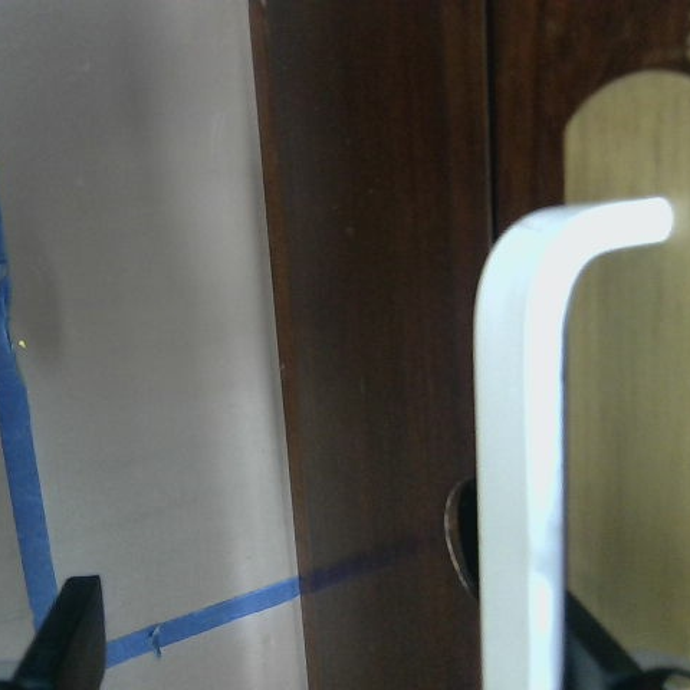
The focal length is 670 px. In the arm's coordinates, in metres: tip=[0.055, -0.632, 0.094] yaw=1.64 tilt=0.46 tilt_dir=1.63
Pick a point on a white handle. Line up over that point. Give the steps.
White handle: pixel (519, 431)
Going straight down, the gripper lands at: (166, 474)
Offset right in the image ≈ 0.013 m
Offset up in the image ≈ 0.047 m
Image right, in the arm's axes = (cos(yaw), sin(yaw)) = (cos(1.64), sin(1.64)) = (-0.069, 0.998)
Image up, in the arm's axes = (-sin(yaw), cos(yaw)) = (-0.998, -0.069)
Move = offset right * image right + offset up * image up = 0.013 * (-0.069, 0.998) + 0.047 * (-0.998, -0.069) = (-0.048, 0.010) m
Target = tip + move = (0.055, -0.632) + (-0.048, 0.010) = (0.007, -0.622) m
Distance to move = sqrt((-0.048)^2 + 0.010^2) = 0.049 m
Lined up before moving (within 0.02 m)? 0.049 >= 0.02, so no
